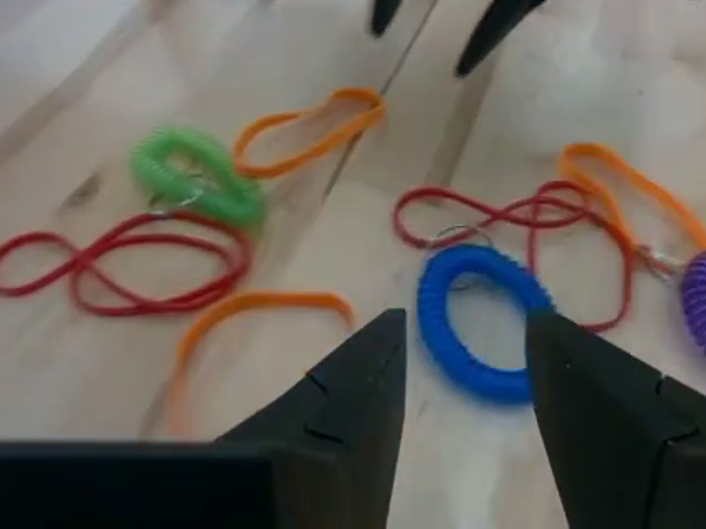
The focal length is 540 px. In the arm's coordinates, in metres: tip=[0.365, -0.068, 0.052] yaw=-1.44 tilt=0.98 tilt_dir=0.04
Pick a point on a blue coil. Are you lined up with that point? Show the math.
Blue coil: at (492, 384)
Spot straight below the gripper: (428, 427)
Gap right in the image ~ 0.020 m
Gap up in the image ~ 0.012 m
Image right, in the arm's axes = (cos(yaw), sin(yaw)) = (cos(-1.44), sin(-1.44)) = (0.130, -0.991)
Image up, in the arm's axes = (-sin(yaw), cos(yaw)) = (0.991, 0.130)
Move = gap right * image right + gap up * image up = 0.020 * (0.130, -0.991) + 0.012 * (0.991, 0.130) = (0.014, -0.018) m
New position = tip + move = (0.365, -0.068) + (0.014, -0.018) = (0.379, -0.086) m
Distance to move = sqrt(0.014**2 + (-0.018)**2) = 0.023 m
Lined up (within 0.02 m)? 0.023 >= 0.02, so no
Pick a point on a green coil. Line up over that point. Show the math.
Green coil: at (225, 196)
Spot straight below the gripper: (428, 427)
Gap right in the image ~ -0.076 m
Gap up in the image ~ 0.082 m
Image right, in the arm's axes = (cos(yaw), sin(yaw)) = (cos(-1.44), sin(-1.44)) = (0.130, -0.991)
Image up, in the arm's axes = (-sin(yaw), cos(yaw)) = (0.991, 0.130)
Move = gap right * image right + gap up * image up = -0.076 * (0.130, -0.991) + 0.082 * (0.991, 0.130) = (0.071, 0.086) m
New position = tip + move = (0.365, -0.068) + (0.071, 0.086) = (0.436, 0.018) m
Distance to move = sqrt(0.071**2 + 0.086**2) = 0.112 m
Lined up before moving (within 0.02 m)? 0.112 >= 0.02, so no
